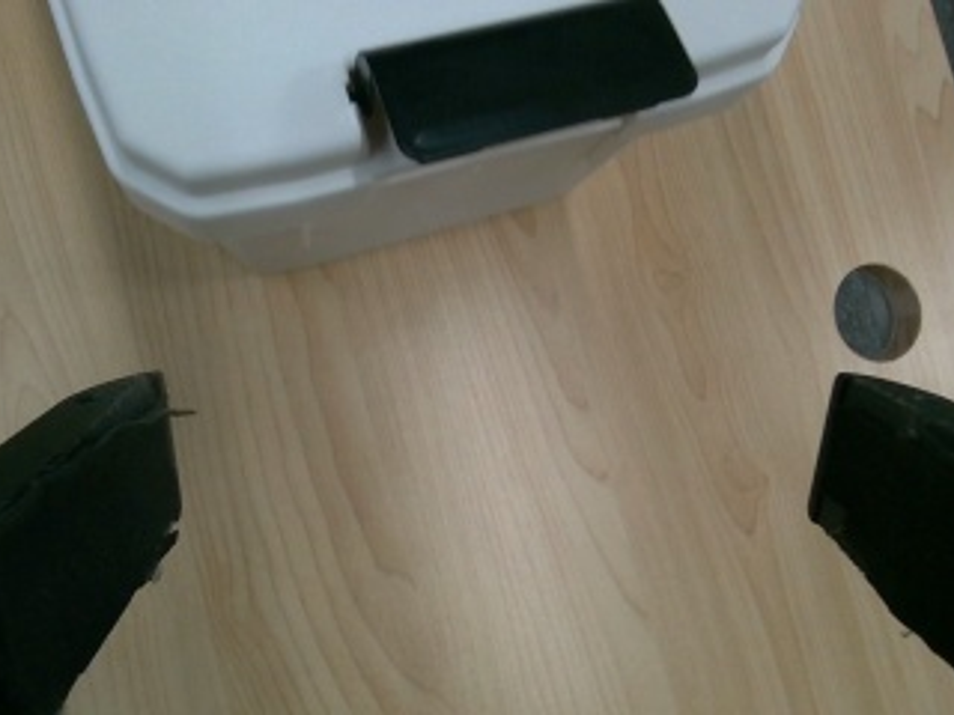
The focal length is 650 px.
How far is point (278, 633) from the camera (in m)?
0.266
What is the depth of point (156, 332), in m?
0.267
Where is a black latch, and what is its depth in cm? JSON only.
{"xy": [526, 72], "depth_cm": 13.8}
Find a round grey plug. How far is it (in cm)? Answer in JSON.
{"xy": [877, 314], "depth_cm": 32.6}
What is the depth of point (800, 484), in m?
0.308
